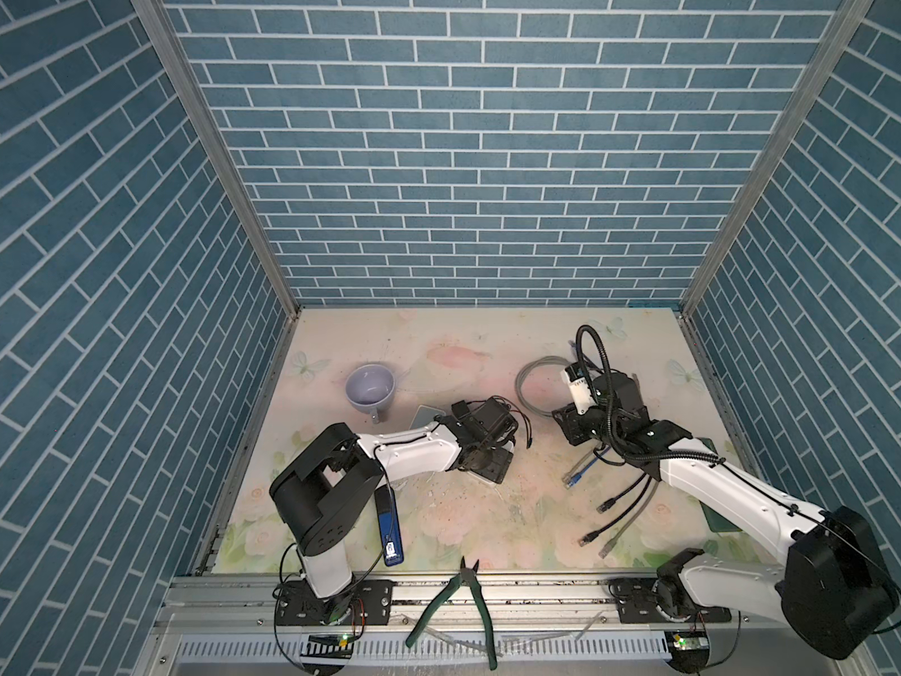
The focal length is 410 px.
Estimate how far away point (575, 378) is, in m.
0.757
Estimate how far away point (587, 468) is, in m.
0.917
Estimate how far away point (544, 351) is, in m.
1.142
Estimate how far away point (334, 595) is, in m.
0.633
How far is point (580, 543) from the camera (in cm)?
81.6
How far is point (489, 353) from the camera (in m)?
1.137
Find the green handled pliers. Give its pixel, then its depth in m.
(466, 574), 0.780 m
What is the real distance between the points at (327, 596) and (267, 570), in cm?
24.9
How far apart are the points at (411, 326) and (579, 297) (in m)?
0.512
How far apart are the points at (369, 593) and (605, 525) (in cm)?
47.3
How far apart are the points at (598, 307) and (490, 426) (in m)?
0.719
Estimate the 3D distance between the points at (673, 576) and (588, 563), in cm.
18.2
